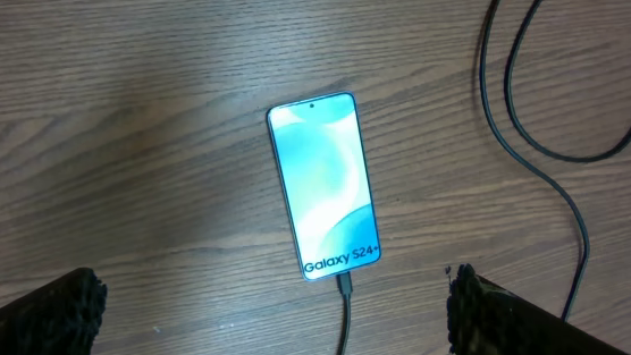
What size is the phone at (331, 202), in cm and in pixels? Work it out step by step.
Real size ≈ 15.6 cm
Edges: (308, 100), (346, 270)
Size in pixels = √((346 − 308)² + (270 − 100)²) = 174 px
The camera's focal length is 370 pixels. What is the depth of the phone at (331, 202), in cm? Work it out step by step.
Depth = focal length × real size ÷ size in pixels = 370 × 15.6 ÷ 174 = 33.2 cm
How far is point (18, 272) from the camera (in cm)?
29.1
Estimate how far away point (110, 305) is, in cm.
30.9
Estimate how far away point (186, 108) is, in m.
0.294
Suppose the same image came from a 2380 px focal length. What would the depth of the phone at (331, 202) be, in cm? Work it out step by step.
Depth = focal length × real size ÷ size in pixels = 2380 × 15.6 ÷ 174 = 213.4 cm
